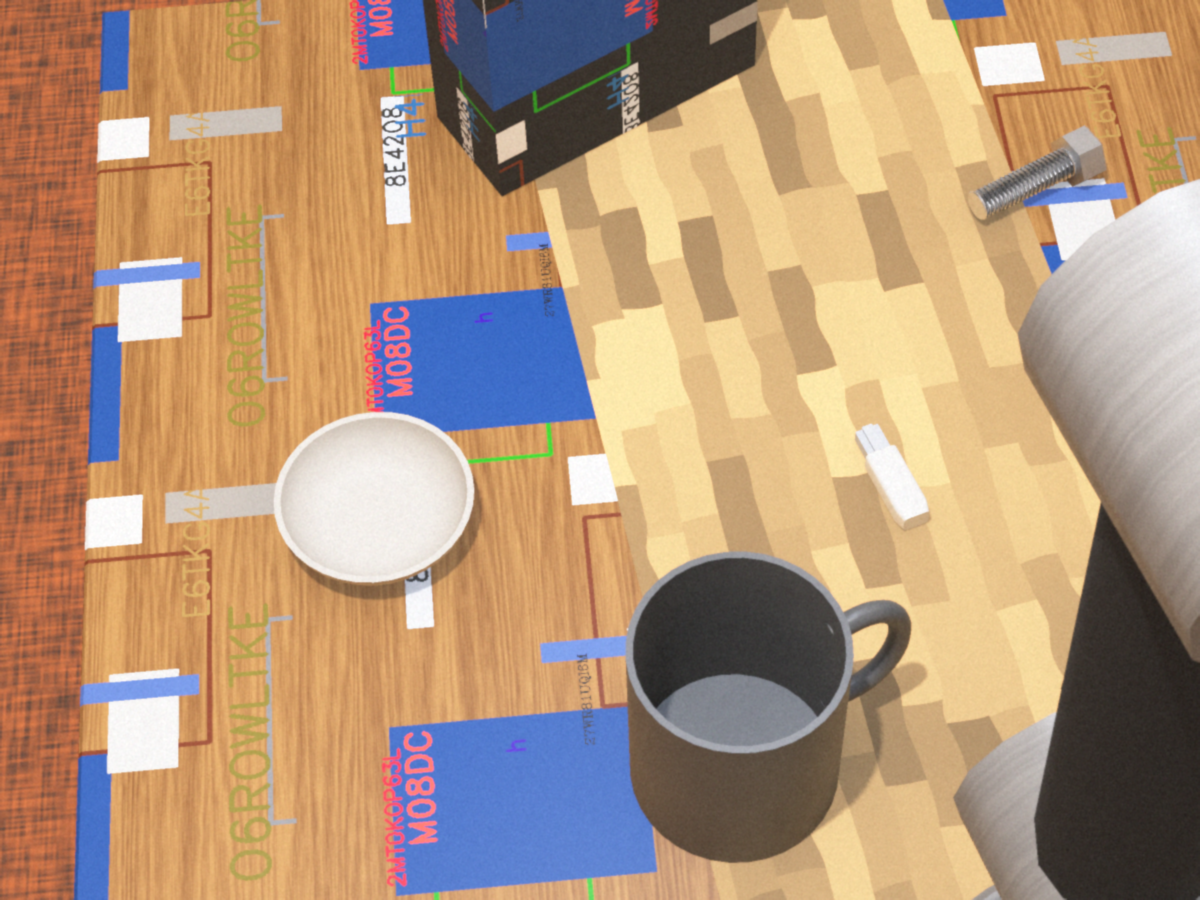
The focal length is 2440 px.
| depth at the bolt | 48.0 in |
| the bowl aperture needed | 3.6 in |
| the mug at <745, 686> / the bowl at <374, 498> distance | 7.8 in |
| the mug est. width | 4.0 in |
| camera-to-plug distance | 44.5 in |
